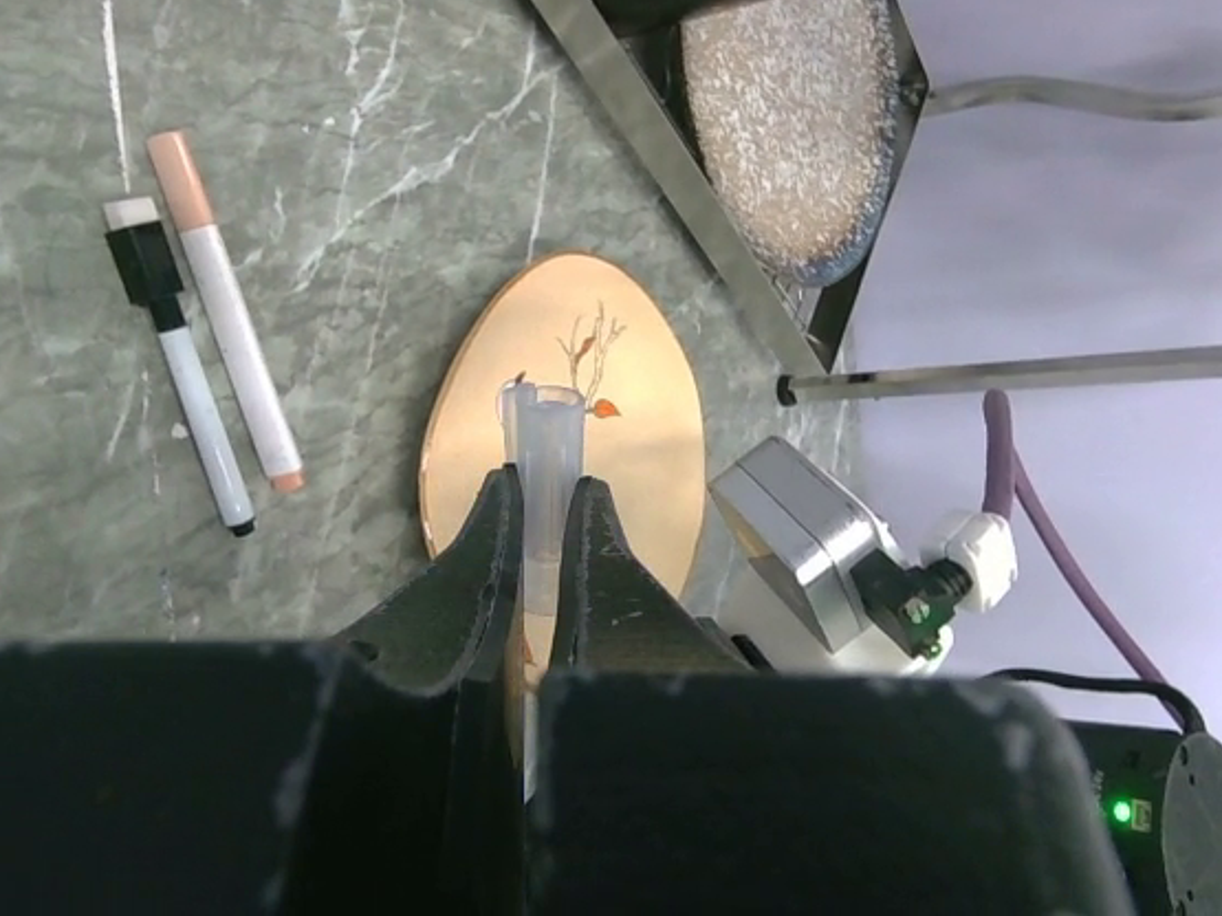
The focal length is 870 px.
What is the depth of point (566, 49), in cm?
41.6
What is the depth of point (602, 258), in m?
0.42
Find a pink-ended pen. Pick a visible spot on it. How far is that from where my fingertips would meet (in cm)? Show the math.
Where the fingertips would meet: pixel (559, 496), depth ≈ 14.9 cm
Pink-ended pen: pixel (168, 150), depth ≈ 27.0 cm
Ahead = object depth − fingertip depth = 27.0 − 14.9 = 12.1 cm
Right of the fingertips ≈ -12.8 cm
Down from the fingertips ≈ -9.4 cm
Total distance = √(ahead² + right² + down²) = √(12.1² + (-12.8)² + (-9.4)²) = 20.0 cm
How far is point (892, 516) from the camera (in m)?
0.78
